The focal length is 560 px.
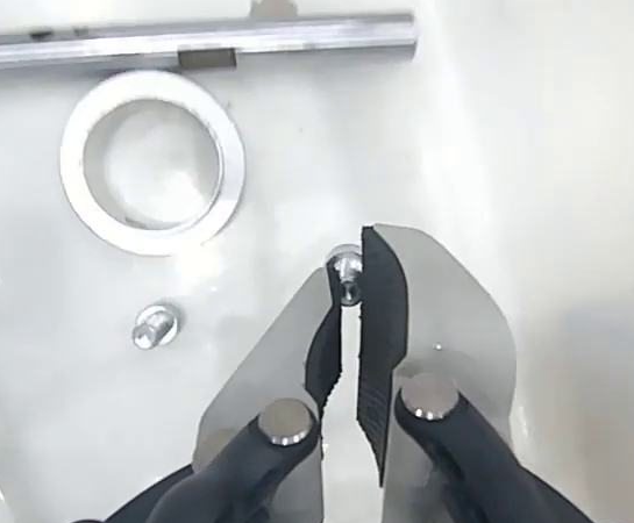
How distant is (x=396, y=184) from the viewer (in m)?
0.181

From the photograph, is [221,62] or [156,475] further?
[156,475]

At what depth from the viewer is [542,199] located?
0.174 m

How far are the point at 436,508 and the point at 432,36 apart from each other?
0.460 feet

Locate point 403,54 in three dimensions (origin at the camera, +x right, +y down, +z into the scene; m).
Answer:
(0.026, -0.063, 0.173)

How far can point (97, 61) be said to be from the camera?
16.5cm

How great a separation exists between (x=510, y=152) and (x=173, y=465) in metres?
0.148

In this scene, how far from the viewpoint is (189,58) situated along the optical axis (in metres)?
0.166

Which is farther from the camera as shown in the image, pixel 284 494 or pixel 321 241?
pixel 321 241

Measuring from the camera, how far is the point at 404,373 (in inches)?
3.73

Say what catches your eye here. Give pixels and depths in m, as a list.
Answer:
- shiny pin (342, 264): 0.124 m

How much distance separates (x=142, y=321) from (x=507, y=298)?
0.387ft

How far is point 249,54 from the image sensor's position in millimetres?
167

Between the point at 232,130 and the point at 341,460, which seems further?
the point at 341,460

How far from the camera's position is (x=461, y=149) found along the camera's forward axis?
180mm

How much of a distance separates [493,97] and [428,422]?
12.3 centimetres

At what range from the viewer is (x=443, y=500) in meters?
0.082

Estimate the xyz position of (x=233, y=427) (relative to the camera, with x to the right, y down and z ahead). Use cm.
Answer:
(-1.3, 2.6, 8.9)
